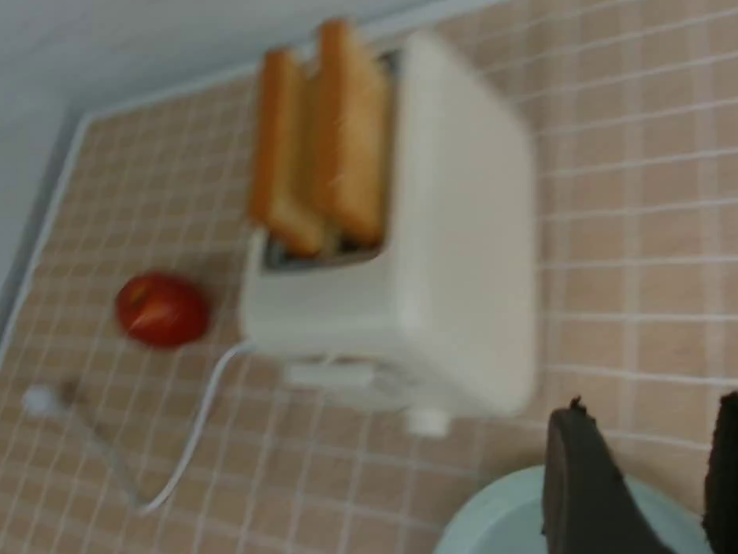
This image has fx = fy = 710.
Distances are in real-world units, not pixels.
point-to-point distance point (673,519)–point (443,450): 15.8 centimeters.
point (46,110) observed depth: 101.2 centimeters.
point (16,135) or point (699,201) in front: Point (699,201).
